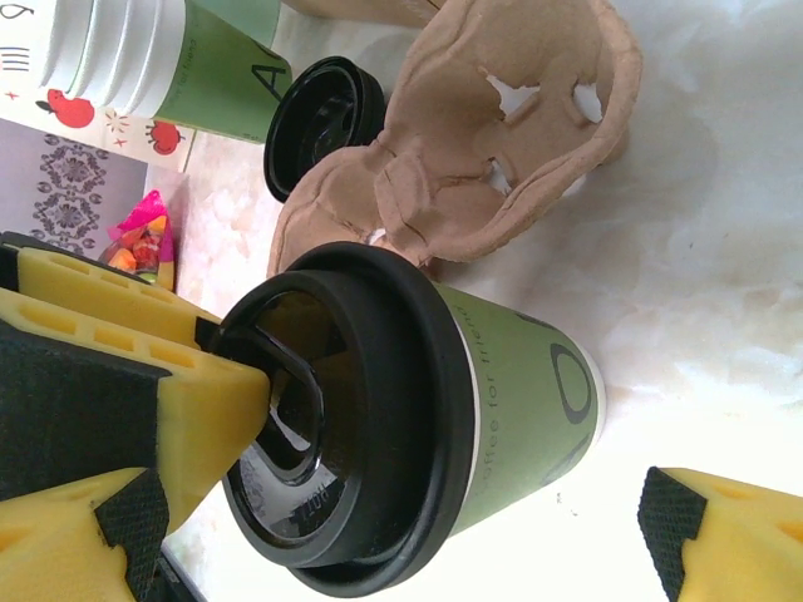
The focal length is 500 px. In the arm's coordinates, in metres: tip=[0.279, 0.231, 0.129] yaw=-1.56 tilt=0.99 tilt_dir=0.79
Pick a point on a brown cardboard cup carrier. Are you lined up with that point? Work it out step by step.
Brown cardboard cup carrier: pixel (414, 195)
Going straight down, the gripper lands at: (446, 485)
Error right in the picture ≈ -0.068 m
Error up in the picture ≈ 0.103 m
Picture right, in the arm's axes = (cos(yaw), sin(yaw)) = (cos(-1.56), sin(-1.56)) = (0.011, -1.000)
Picture up, in the arm's axes = (-sin(yaw), cos(yaw)) = (1.000, 0.011)
Move = error right × picture right + error up × picture up = -0.068 × (0.011, -1.000) + 0.103 × (1.000, 0.011) = (0.102, 0.069) m
Goal = tip + move = (0.279, 0.231) + (0.102, 0.069) = (0.381, 0.300) m
Distance to move = √(0.102² + 0.069²) = 0.123 m
Lined up (within 0.02 m)? 0.123 ≥ 0.02, so no
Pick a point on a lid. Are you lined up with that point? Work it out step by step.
Lid: pixel (330, 112)
Going straight down, the gripper lands at: (446, 485)
Error right in the picture ≈ -0.165 m
Error up in the picture ≈ 0.196 m
Picture right, in the arm's axes = (cos(yaw), sin(yaw)) = (cos(-1.56), sin(-1.56)) = (0.011, -1.000)
Picture up, in the arm's axes = (-sin(yaw), cos(yaw)) = (1.000, 0.011)
Move = error right × picture right + error up × picture up = -0.165 × (0.011, -1.000) + 0.196 × (1.000, 0.011) = (0.194, 0.167) m
Goal = tip + move = (0.279, 0.231) + (0.194, 0.167) = (0.473, 0.398) m
Distance to move = √(0.194² + 0.167²) = 0.256 m
Lined up (within 0.02 m)? 0.256 ≥ 0.02, so no
